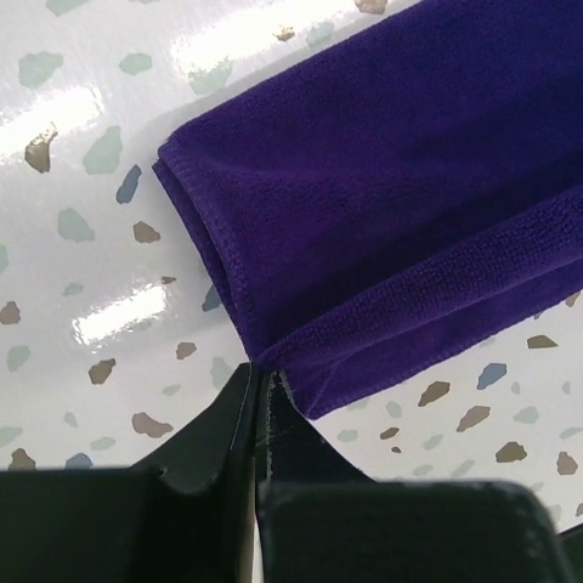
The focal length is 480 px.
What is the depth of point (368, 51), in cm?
17.9
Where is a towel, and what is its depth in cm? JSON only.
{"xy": [430, 181], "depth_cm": 18.2}
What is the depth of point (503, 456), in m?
0.269
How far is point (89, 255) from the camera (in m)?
0.194
